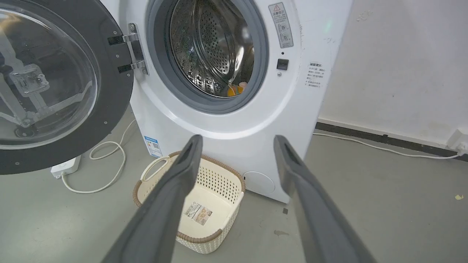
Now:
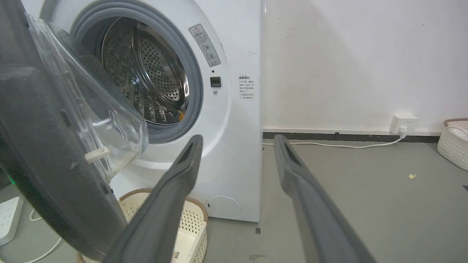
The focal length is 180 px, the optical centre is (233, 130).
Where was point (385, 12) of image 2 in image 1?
out of view
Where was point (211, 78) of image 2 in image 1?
[279, 59]
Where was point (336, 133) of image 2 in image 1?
[384, 135]
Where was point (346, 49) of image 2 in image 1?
[423, 45]
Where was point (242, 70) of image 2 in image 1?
[315, 57]
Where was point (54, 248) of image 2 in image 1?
[111, 183]
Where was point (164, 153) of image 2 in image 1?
[212, 124]
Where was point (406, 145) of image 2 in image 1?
[461, 164]
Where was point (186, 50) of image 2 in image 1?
[260, 28]
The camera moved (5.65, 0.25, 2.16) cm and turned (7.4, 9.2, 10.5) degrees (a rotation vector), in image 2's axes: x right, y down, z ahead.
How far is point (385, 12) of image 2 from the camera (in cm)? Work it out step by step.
In image 1: out of view, so can't triangulate
Estimated depth ≈ 67.8 cm
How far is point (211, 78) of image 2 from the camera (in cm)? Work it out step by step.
In image 1: (279, 59)
Lens distortion: small
With the camera's turn undone = (279, 59) rotated by (-7.4, -9.2, -10.5) degrees = (237, 82)
Shift in x = 237 − 211 = 26 px
Pixels from centre = 237 − 233 = 4 px
Depth = (focal length × move right − pixels from centre × move ahead) / shift = (180 × 5.65 − 4 × 2.16) / 26 = (1017 − 8.64) / 26 = 1008.36 / 26 = 38.8 cm
